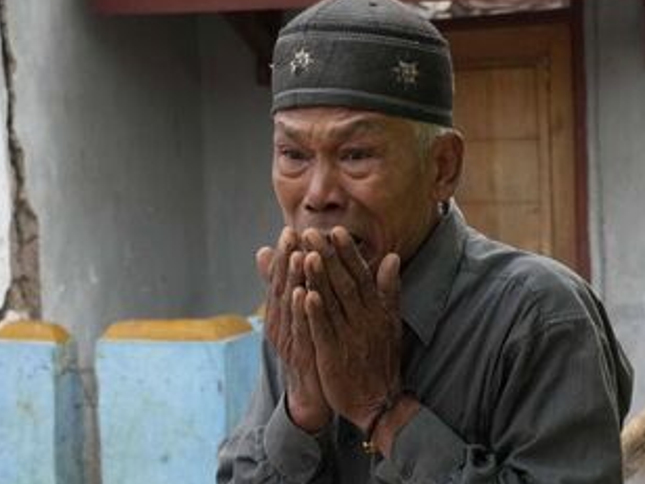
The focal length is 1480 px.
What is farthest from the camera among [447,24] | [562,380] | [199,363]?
[447,24]

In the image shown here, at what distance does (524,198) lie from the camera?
7.66m

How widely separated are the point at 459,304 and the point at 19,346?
4.68m

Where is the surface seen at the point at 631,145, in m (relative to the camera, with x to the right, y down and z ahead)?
(1.54, -0.48, 7.41)

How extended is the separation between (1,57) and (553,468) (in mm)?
5106

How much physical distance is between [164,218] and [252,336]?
1.62 metres

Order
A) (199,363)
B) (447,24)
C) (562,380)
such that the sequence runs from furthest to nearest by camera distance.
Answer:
(447,24) > (199,363) > (562,380)

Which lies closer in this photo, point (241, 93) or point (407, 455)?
point (407, 455)

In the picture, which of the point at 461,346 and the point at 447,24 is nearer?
the point at 461,346

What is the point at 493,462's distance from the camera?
6.34ft

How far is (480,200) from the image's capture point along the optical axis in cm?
773

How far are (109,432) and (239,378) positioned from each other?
1.99ft

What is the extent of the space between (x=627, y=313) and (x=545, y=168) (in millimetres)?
846

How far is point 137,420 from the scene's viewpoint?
6.26 m

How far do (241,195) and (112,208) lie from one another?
43.8 inches

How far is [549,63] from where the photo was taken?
297 inches

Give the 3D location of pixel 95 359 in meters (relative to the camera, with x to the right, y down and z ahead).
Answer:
(-1.06, 0.55, 6.84)

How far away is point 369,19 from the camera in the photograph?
1995 millimetres

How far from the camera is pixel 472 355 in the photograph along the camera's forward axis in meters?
2.02

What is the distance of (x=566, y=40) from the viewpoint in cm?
749

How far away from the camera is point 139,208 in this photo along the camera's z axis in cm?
760

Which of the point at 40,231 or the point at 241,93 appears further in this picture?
the point at 241,93

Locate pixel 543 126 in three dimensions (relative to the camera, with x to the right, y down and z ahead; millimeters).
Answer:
(1130, -588, 7606)
